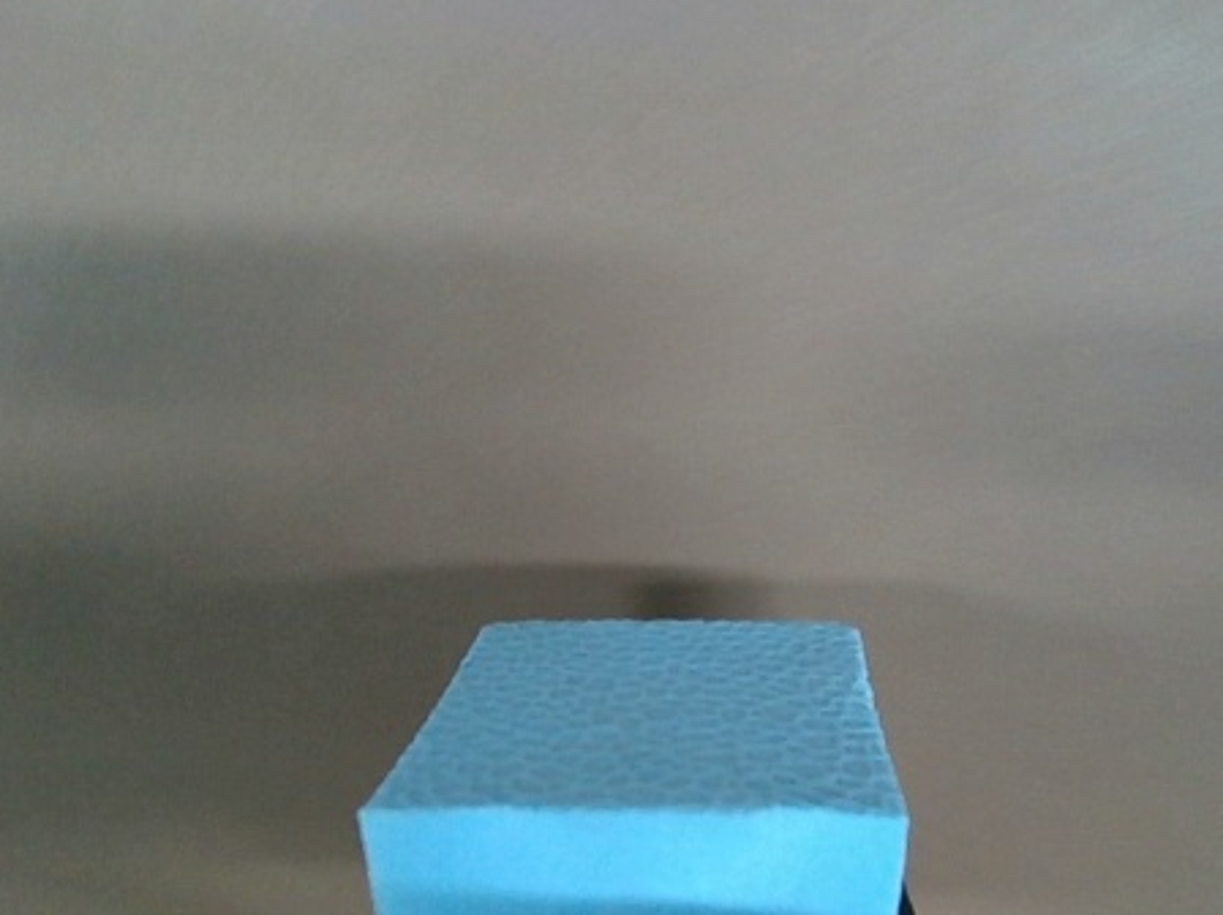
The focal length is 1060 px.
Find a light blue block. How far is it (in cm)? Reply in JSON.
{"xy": [633, 834], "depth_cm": 11.5}
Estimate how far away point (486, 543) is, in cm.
20.4
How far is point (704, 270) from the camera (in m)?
0.190
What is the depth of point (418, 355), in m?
0.195
